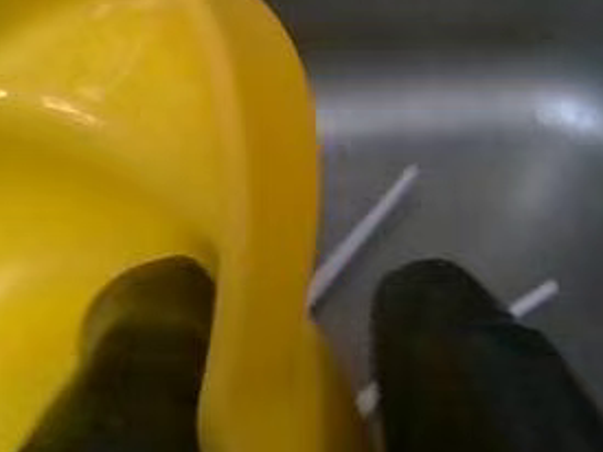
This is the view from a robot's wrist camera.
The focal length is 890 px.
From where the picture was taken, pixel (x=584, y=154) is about 30.1 cm away.
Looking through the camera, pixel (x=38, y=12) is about 10.2 cm away.
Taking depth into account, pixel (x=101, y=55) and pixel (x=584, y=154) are 23.2 cm apart.
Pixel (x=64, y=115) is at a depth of 10.7 cm.
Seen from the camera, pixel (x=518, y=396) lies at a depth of 6.7 cm.
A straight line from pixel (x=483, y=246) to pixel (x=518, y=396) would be 23.9 cm long.
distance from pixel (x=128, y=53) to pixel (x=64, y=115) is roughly 1.4 cm
